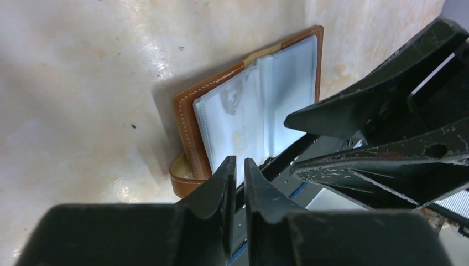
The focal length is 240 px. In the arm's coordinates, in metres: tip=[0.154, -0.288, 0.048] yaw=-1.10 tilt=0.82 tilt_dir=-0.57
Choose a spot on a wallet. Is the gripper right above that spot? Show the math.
Wallet: at (232, 110)
Spot straight below the gripper: (217, 151)
Gap right in the picture: about 0.014 m
Gap up in the picture: about 0.025 m
Picture right, in the arm's axes = (cos(yaw), sin(yaw)) = (cos(-1.10), sin(-1.10)) = (0.454, -0.891)
Picture up, in the arm's axes = (-sin(yaw), cos(yaw)) = (0.891, 0.454)
Move = gap right * picture right + gap up * picture up = 0.014 * (0.454, -0.891) + 0.025 * (0.891, 0.454) = (0.029, -0.001) m
New position = tip + move = (0.154, -0.288) + (0.029, -0.001) = (0.183, -0.289) m
Length of the move = sqrt(0.029^2 + (-0.001)^2) = 0.029 m
Lined up (within 0.02 m)? 0.029 >= 0.02, so no
